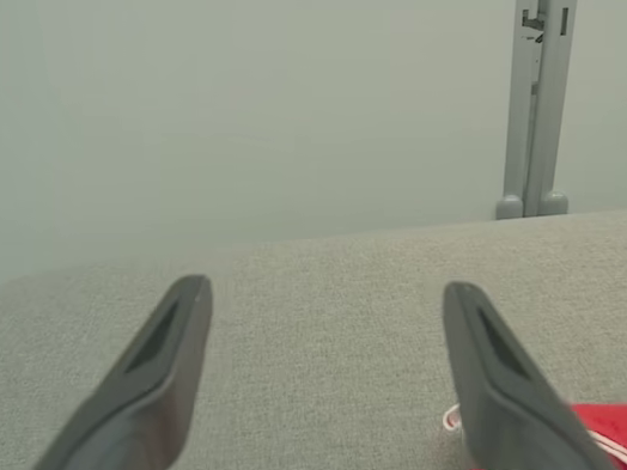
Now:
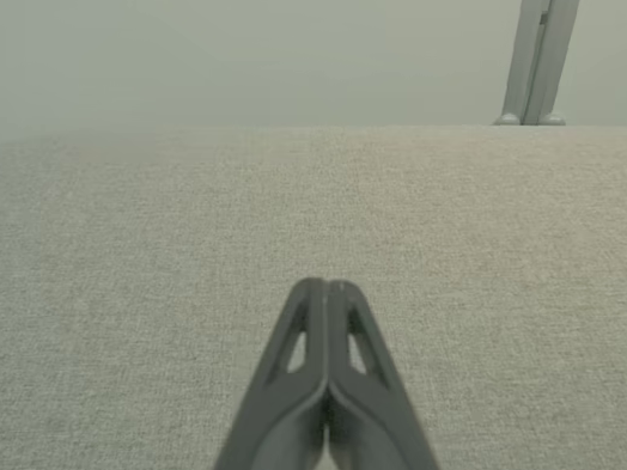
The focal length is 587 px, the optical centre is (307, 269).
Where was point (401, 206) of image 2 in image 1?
[419, 323]
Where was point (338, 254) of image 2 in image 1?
[361, 385]
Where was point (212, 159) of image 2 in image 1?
[224, 284]
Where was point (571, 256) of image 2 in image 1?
[601, 367]
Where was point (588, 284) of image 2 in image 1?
[623, 398]
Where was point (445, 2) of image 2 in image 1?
[436, 95]
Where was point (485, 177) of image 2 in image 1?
[500, 282]
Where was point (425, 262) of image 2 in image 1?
[452, 387]
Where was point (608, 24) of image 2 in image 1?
[597, 100]
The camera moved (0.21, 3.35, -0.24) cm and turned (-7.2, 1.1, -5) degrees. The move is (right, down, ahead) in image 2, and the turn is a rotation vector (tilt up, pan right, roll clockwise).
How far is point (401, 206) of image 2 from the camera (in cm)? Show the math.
Match in image 1: (419, 323)
Lens distortion: small
Without the rotation = (419, 323) rotated by (7.2, -1.1, 5) degrees = (405, 258)
Parallax in y = 258 - 206 = 52 px
Pixels from centre = 258 - 269 = -11 px
Depth = (focal length * move down - pixels from centre * move ahead) / parallax = (587 * 3.35 - (-11) * (-0.24)) / 52 = (1966.45 - 2.64) / 52 = 1963.81 / 52 = 37.8 cm
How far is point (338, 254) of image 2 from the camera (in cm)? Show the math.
Match in image 1: (361, 385)
Lens distortion: small
Without the rotation = (361, 385) rotated by (7.2, -1.1, 5) degrees = (342, 313)
Parallax in y = 313 - 254 = 59 px
Pixels from centre = 313 - 269 = 44 px
Depth = (focal length * move down - pixels from centre * move ahead) / parallax = (587 * 3.35 - 44 * (-0.24)) / 59 = (1966.45 - (-10.56)) / 59 = 1977.01 / 59 = 33.5 cm
